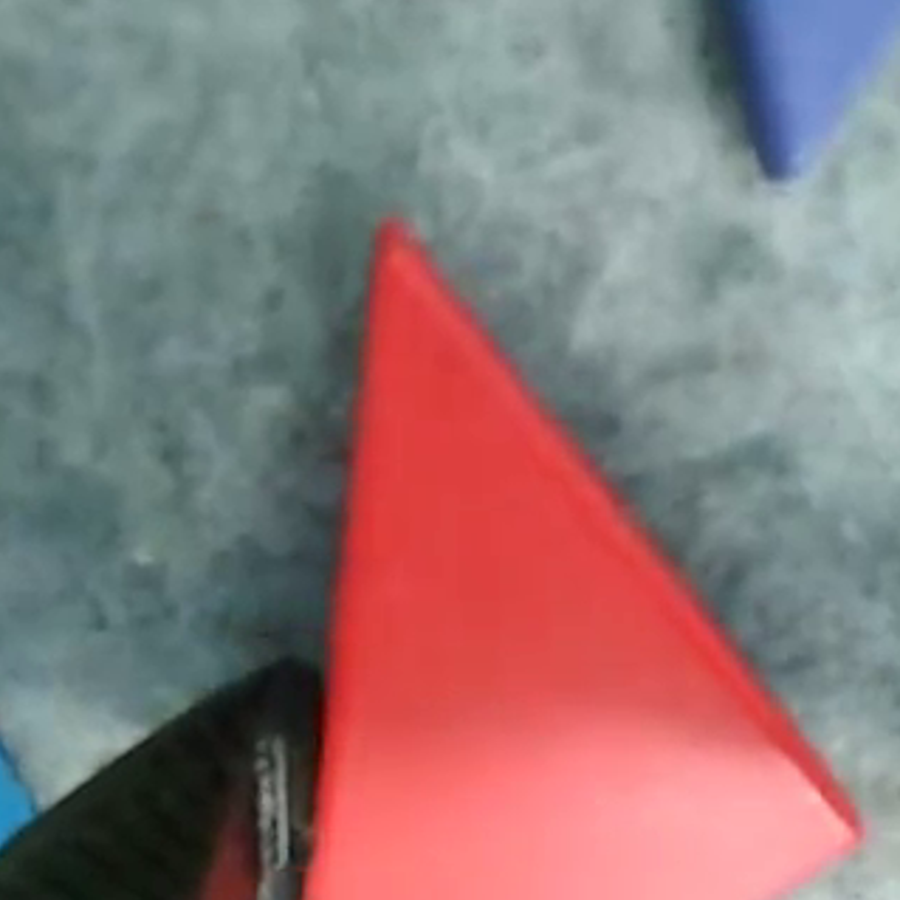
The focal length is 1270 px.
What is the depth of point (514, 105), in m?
0.097
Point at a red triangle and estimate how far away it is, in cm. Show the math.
Position in the image: (568, 788)
Edges: (331, 681), (796, 733)
Size in pixels = √((796 − 331)² + (733 − 681)²) = 468 px
True size ≈ 3.9 cm
Distance = focal length × true size ÷ size in pixels = 1270 × 3.9 ÷ 468 = 10.6 cm
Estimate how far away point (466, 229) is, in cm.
10.0
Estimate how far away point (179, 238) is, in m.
0.101
